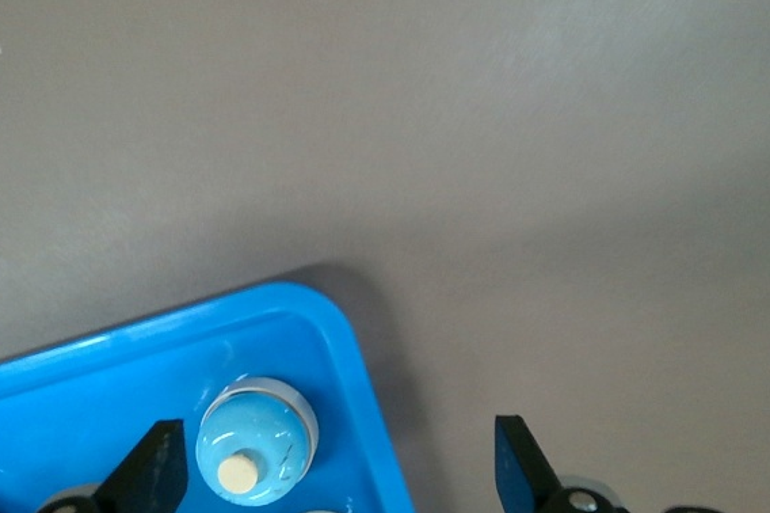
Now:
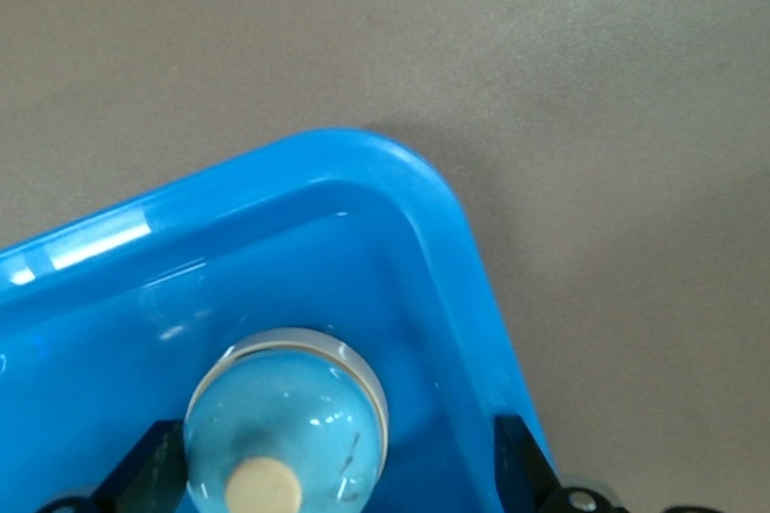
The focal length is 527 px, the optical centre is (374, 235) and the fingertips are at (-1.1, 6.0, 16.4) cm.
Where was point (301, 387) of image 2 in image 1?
[264, 416]
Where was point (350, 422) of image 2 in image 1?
[289, 437]
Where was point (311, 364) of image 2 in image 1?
[271, 403]
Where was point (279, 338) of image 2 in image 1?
[256, 385]
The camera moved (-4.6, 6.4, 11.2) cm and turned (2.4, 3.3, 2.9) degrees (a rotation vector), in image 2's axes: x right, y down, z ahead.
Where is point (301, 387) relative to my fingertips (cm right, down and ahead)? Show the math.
Same point in image 1: (264, 416)
Lens distortion: small
With the camera's turn undone = (264, 416) rotated by (-2.4, -3.3, -2.9) degrees = (240, 450)
Disparity in y = 450 − 387 = 63 px
Pixels from centre = 450 − 235 = 215 px
Depth = (focal length × move down − pixels from centre × move ahead) / disparity = (527 × 6.4 − 215 × 11.2) / 63 = (3372.8 − 2408) / 63 = 964.8 / 63 = 15.3 cm
Right of the camera = (x − centre x) × depth / focal length = (301 − 374) × 15.3 / 527 = -2.1 cm
Down from the camera = (y − centre y) × depth / focal length = (387 − 235) × 15.3 / 527 = 4.4 cm
From the fingertips = (right, down, depth) − fingertips = (-2.1, 4.4, 15.3) − (-1.1, 6.0, 16.4) = (-1.0, -1.6, -1.1) cm
Would the fingertips close on that exact spot? maybe
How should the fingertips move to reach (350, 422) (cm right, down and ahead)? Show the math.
Same point in image 1: (289, 437)
Lens distortion: small
With the camera's turn undone = (289, 437) rotated by (-2.4, -3.3, -2.9) degrees = (267, 470)
Disparity in x = 267 − 350 = -83 px
Pixels from centre = 267 − 374 = -107 px
Depth = (focal length × move right − pixels from centre × move ahead) / disparity = (527 × (-4.6) − (-107) × 11.2) / (-83) = (-2424.2 − (-1198.4)) / (-83) = -1225.8 / (-83) = 14.8 cm
Right of the camera = (x − centre x) × depth / focal length = (350 − 374) × 14.8 / 527 = -0.7 cm
Down from the camera = (y − centre y) × depth / focal length = (422 − 235) × 14.8 / 527 = 5.3 cm
From the fingertips = (right, down, depth) − fingertips = (-0.7, 5.3, 14.8) − (-1.1, 6.0, 16.4) = (0.4, -0.7, -1.6) cm
Would the fingertips close on that exact spot? yes
